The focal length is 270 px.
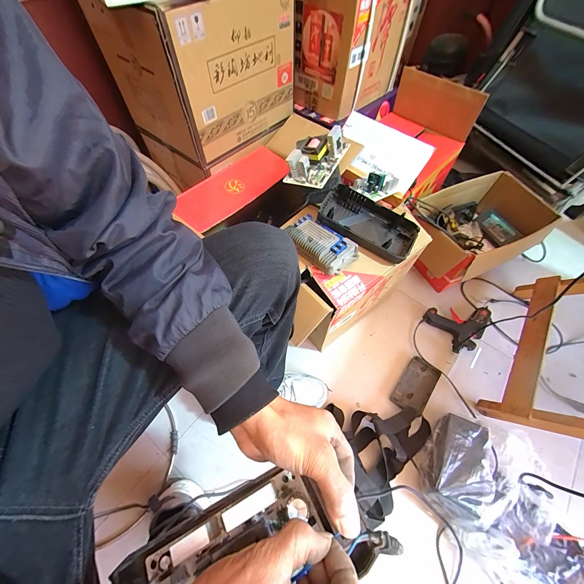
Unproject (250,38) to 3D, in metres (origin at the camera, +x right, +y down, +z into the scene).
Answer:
(-0.099, -0.606, 0.644)

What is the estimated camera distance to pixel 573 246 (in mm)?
893

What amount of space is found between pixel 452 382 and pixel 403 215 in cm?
47.3

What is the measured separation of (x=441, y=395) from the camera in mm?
714

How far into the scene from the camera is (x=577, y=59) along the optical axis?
562mm

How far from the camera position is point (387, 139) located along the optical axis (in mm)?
761

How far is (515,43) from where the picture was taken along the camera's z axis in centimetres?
87.8

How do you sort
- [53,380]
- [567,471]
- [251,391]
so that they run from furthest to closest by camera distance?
[567,471] → [53,380] → [251,391]

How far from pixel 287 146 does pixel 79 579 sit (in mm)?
970

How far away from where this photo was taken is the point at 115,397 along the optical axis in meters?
0.294

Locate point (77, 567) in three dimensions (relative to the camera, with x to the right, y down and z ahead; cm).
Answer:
(-19.2, 24.7, 24.1)

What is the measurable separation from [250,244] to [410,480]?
0.667 meters

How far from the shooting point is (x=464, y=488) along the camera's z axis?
21.09 inches

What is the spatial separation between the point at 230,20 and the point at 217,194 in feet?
1.226

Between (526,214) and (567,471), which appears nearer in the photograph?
(567,471)

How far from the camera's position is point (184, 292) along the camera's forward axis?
0.256 metres

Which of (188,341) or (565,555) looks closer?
(188,341)

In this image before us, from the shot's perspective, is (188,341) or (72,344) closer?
(188,341)

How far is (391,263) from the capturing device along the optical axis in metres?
0.598

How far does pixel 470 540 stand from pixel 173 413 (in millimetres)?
706

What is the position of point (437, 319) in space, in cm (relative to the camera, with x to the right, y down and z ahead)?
(44.8, 8.6, 82.9)

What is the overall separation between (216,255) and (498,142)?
954mm

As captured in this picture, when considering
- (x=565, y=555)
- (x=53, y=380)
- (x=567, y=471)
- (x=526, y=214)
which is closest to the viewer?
(x=53, y=380)
